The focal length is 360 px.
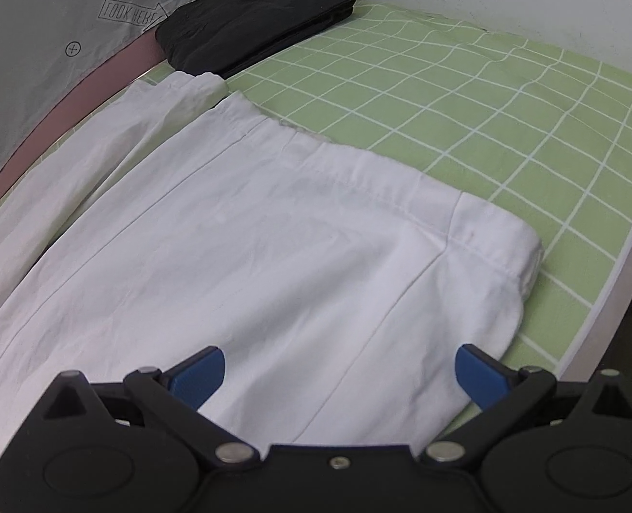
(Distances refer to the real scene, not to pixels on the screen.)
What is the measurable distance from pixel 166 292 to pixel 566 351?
225 mm

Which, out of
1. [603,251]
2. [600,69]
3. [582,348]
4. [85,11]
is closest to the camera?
[582,348]

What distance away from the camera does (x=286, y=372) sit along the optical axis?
0.161 m

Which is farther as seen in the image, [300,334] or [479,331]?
[300,334]

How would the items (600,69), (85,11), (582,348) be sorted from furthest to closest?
1. (85,11)
2. (600,69)
3. (582,348)

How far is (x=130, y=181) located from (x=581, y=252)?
0.343 metres

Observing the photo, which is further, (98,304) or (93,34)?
(93,34)

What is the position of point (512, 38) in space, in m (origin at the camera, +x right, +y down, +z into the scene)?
(0.221, -0.253, 0.312)

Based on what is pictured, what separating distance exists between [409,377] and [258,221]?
0.439 ft

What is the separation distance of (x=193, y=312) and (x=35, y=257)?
21.9cm

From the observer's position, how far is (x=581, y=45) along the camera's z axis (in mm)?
253

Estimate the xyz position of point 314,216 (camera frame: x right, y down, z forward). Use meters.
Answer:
(-0.001, -0.023, 0.211)

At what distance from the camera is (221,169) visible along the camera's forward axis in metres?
0.269

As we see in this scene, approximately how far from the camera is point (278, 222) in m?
0.219

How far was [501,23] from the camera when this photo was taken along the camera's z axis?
318 mm

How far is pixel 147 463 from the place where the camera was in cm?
4.9

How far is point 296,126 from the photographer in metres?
0.288

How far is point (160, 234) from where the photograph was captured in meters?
0.243

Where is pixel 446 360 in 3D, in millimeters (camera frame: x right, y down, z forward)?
(55, 44, 142)

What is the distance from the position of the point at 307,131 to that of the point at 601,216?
0.225 meters

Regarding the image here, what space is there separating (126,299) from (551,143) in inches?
12.54

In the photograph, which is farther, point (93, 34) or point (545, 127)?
point (93, 34)

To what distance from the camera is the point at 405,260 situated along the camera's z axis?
0.176 meters
